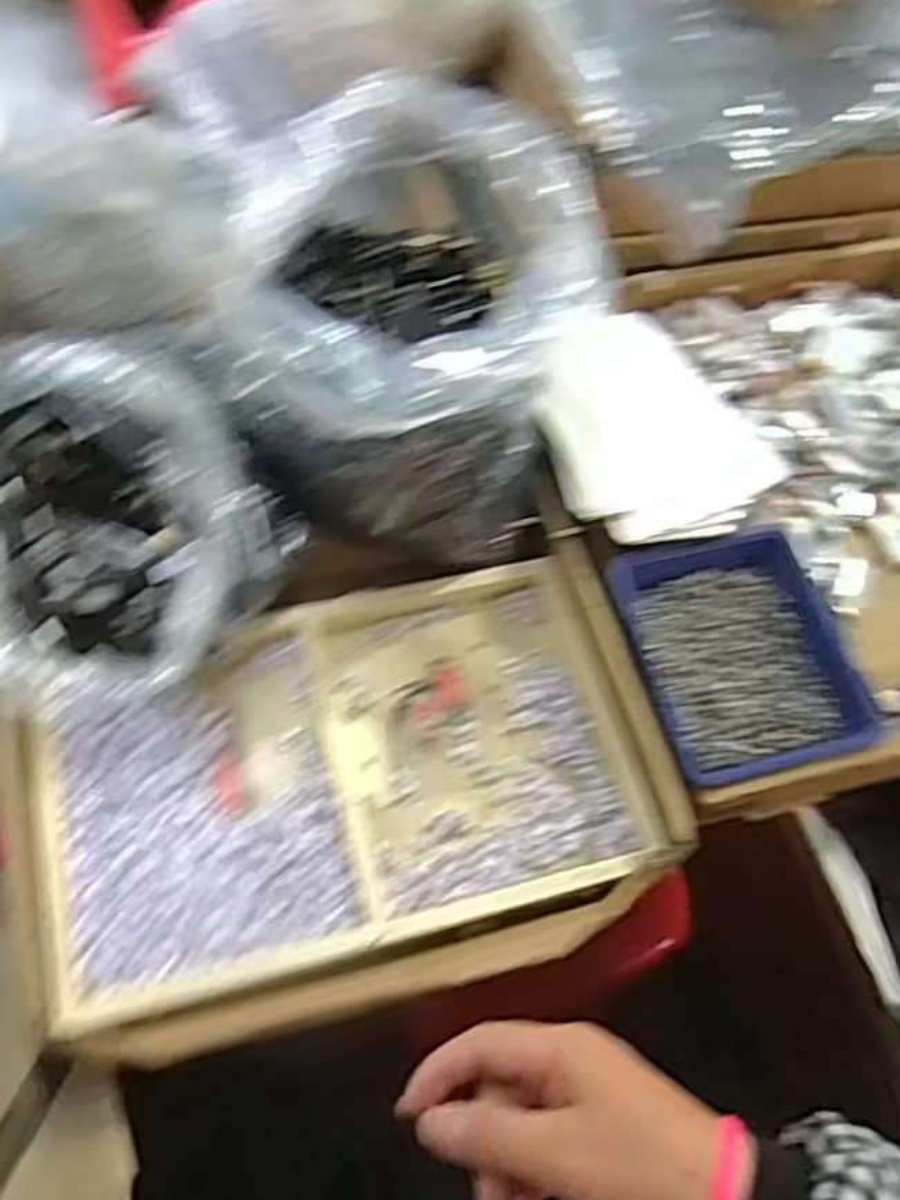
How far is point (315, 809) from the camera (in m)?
0.503
